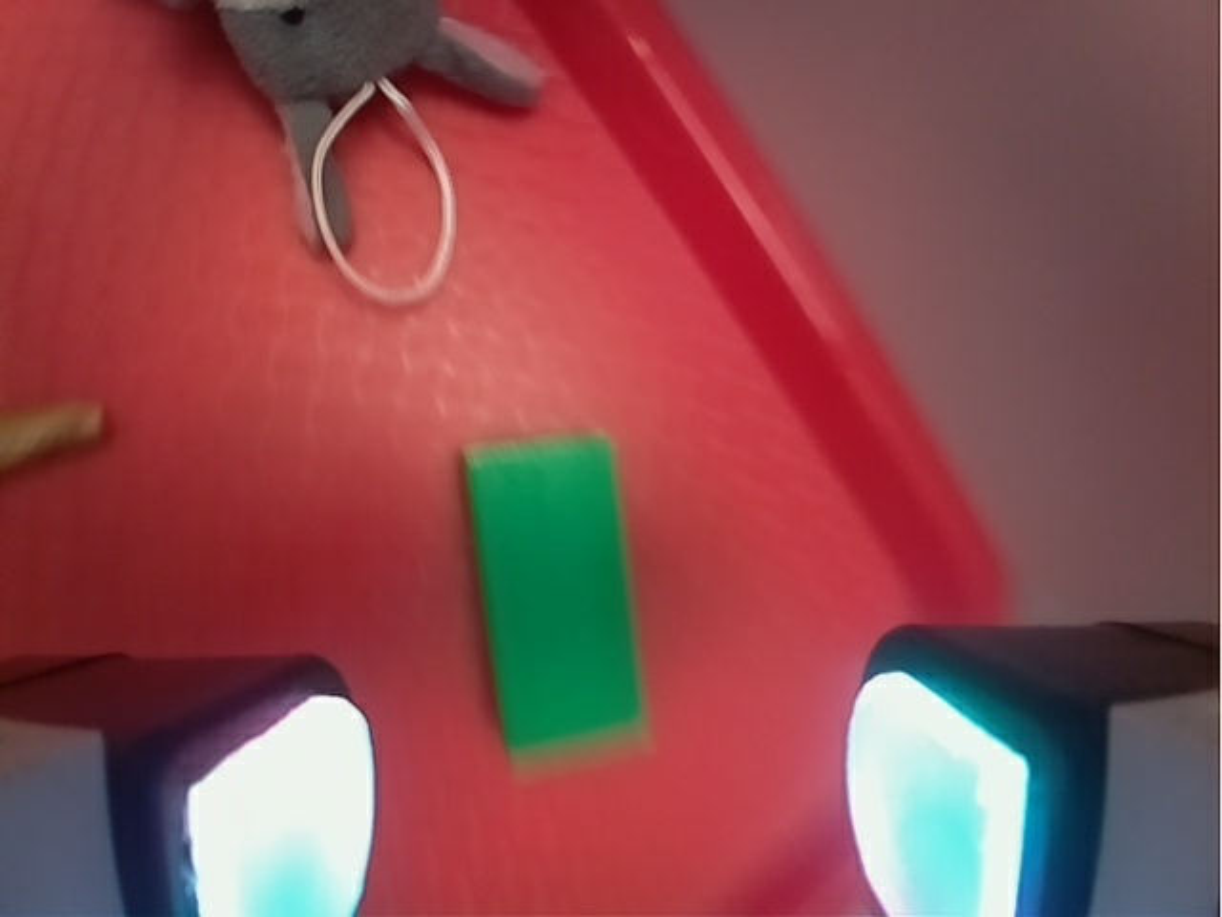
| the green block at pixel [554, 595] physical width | 0.034 meters |
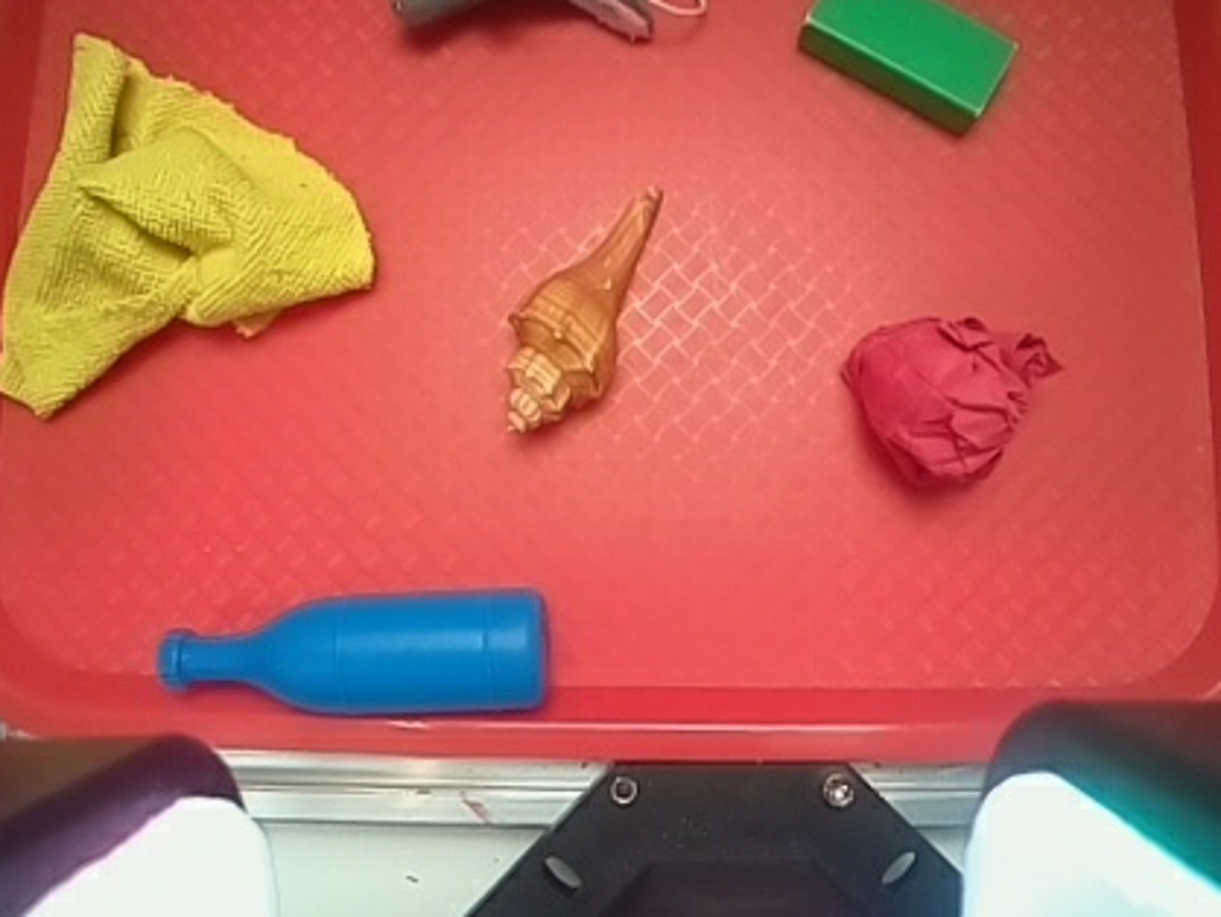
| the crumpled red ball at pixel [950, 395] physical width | 0.052 meters |
